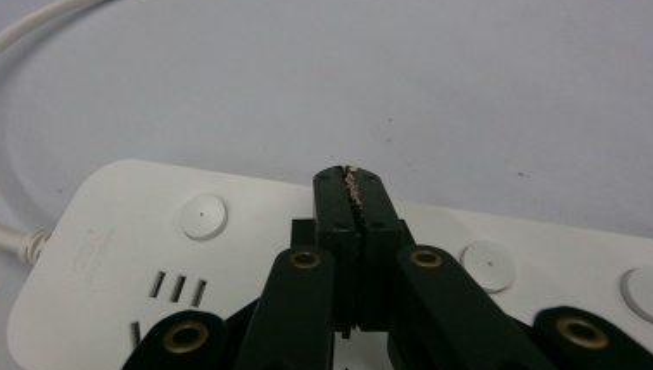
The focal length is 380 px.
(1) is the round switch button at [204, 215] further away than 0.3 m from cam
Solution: No
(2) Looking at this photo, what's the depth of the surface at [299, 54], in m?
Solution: Estimated at 0.191 m.
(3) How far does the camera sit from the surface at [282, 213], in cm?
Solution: About 11.4 cm from the camera.
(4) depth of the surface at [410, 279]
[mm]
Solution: 64 mm.
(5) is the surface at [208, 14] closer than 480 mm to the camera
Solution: Yes
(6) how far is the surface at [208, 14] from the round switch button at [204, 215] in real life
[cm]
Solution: ~14.7 cm
